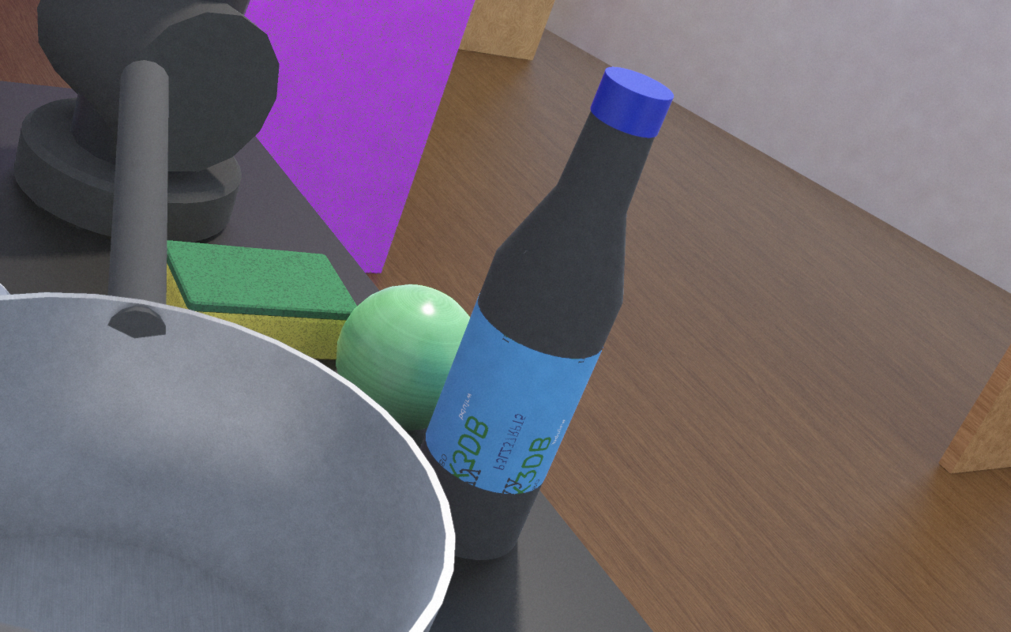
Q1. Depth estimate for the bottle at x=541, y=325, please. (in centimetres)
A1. 55.9 centimetres

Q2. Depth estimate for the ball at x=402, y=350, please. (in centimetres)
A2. 64.4 centimetres

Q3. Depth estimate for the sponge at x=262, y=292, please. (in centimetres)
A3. 69.6 centimetres

